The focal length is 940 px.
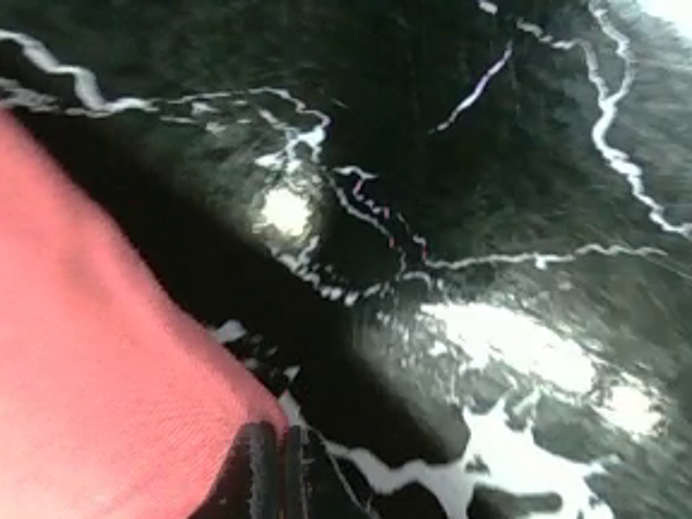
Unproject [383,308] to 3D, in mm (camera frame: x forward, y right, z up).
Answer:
(161, 6, -9)

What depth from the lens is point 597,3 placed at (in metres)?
0.135

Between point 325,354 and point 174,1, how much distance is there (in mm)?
64

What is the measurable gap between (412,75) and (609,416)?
0.069 metres

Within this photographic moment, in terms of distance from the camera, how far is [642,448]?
0.545ft

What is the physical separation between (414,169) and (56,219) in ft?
0.205

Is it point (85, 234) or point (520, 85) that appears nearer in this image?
point (520, 85)

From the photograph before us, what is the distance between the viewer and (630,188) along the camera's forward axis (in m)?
0.146

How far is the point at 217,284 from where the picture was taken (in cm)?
16.3

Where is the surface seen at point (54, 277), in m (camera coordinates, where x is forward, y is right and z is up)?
(0.167, -0.053, -0.003)

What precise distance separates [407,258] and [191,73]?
45 mm

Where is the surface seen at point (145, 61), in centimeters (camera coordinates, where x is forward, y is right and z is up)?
(14.7, -3.1, 3.1)

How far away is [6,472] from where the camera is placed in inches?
7.20

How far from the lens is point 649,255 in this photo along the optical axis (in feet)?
0.492

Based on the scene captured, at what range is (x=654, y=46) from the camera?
0.136m

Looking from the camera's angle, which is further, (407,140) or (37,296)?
(37,296)

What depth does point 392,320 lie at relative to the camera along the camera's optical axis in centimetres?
16.2

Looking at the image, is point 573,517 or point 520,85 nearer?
point 520,85

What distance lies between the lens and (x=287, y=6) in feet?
0.461

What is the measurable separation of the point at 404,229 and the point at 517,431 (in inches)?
1.72

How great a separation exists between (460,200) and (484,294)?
0.017 metres
